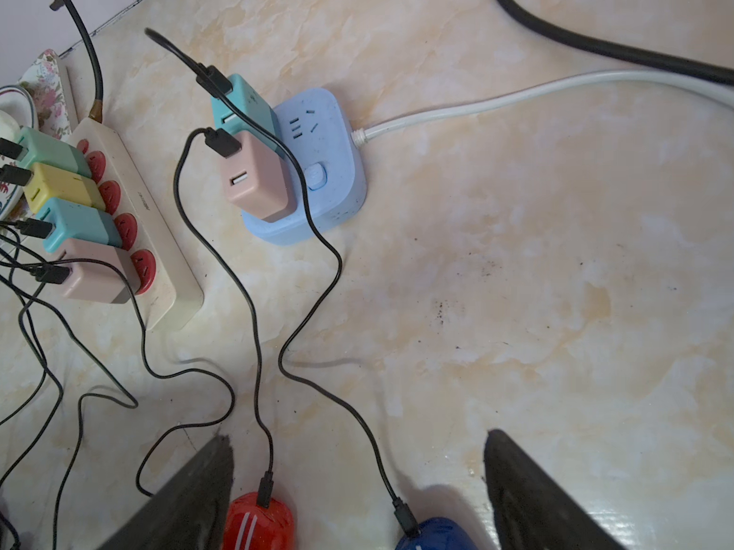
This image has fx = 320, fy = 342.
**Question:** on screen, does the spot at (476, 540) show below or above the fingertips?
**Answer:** below

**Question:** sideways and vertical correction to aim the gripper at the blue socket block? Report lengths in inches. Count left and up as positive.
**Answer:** (0.7, 2.1)

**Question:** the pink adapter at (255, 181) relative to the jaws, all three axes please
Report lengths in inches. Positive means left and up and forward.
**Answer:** (2.5, 1.9, 5.1)

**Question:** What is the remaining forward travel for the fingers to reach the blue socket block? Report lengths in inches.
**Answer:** 6.8

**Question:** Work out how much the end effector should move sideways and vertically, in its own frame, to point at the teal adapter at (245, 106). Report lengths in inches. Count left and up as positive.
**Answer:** (2.9, 3.4)

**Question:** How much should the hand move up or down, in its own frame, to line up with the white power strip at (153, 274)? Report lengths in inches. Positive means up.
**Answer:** -1.4

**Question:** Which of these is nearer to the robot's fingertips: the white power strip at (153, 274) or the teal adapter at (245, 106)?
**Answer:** teal adapter

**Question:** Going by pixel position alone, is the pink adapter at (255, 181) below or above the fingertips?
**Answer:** above

